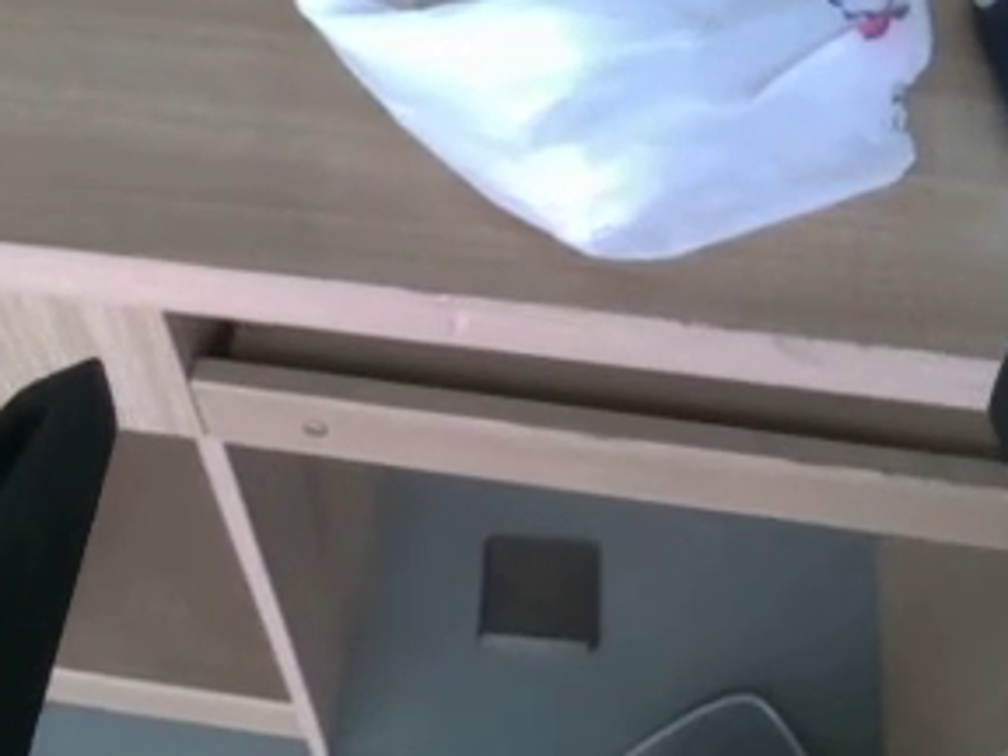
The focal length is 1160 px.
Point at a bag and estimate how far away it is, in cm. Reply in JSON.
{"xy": [663, 110], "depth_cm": 36.9}
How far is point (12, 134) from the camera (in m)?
0.450
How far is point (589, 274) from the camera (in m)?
0.413
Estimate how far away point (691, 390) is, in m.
0.498
